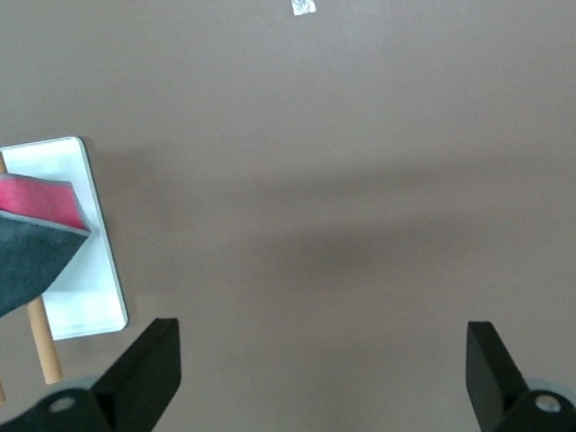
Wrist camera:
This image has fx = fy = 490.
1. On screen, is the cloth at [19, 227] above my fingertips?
yes
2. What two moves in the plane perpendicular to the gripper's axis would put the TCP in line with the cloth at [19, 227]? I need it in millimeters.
313 mm to the left, 42 mm down
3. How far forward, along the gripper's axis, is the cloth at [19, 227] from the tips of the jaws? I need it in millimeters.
294 mm
